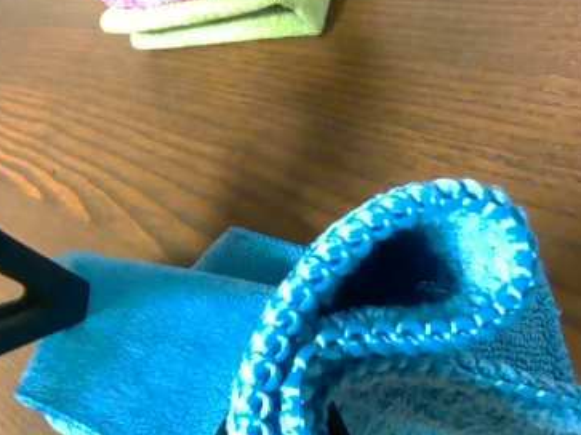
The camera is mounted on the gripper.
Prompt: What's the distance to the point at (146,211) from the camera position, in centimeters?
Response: 30.3 cm.

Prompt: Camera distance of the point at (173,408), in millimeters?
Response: 151 mm.

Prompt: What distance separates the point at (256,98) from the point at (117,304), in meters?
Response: 0.157 m.

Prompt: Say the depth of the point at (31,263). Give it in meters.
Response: 0.159 m.

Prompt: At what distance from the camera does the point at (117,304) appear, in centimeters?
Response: 18.2 cm.

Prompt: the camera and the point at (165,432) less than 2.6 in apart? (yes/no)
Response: No.

